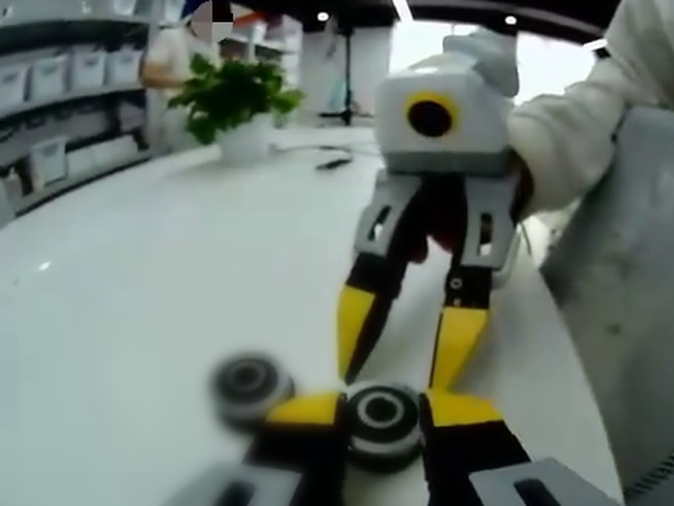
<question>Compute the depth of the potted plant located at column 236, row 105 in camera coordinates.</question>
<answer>66.8 centimeters</answer>
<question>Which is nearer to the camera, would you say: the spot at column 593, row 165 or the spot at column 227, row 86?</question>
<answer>The spot at column 593, row 165</answer>
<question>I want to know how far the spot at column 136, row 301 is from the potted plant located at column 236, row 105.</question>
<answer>59.1 centimeters</answer>
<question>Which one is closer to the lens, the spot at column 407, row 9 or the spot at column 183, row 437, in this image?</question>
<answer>The spot at column 183, row 437</answer>
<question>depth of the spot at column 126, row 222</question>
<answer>41.7 centimeters</answer>
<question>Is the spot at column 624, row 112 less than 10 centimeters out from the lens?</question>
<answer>No</answer>
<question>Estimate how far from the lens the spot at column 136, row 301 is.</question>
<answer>22.9 centimeters</answer>
